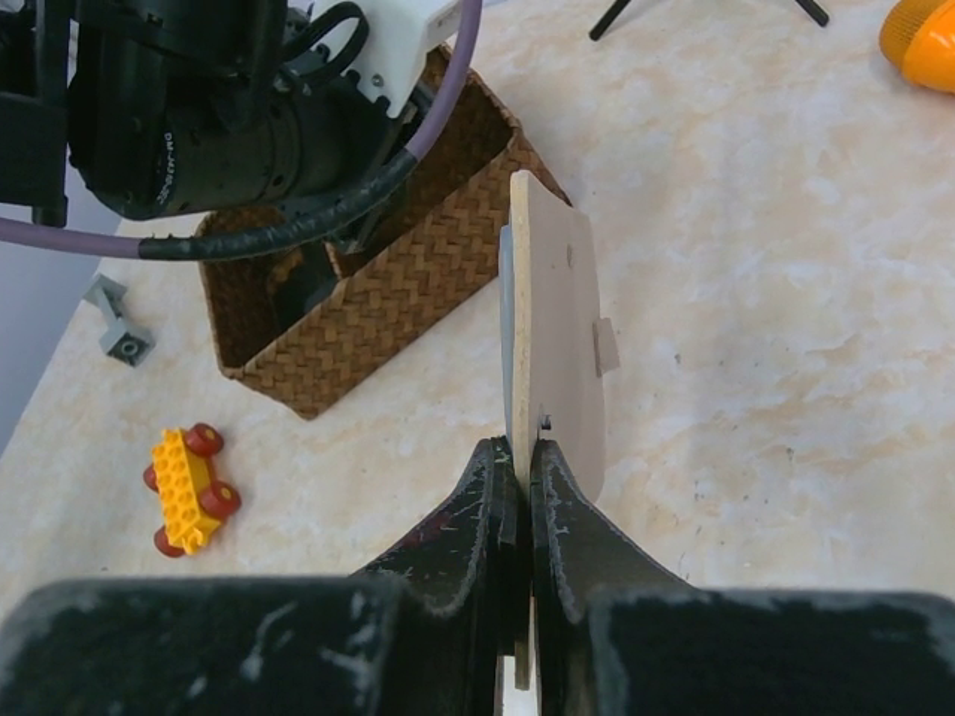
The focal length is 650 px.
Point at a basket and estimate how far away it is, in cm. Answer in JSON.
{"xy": [402, 290], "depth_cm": 43.9}
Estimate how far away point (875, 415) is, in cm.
31.7
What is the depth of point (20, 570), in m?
0.577
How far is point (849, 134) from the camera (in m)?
0.392
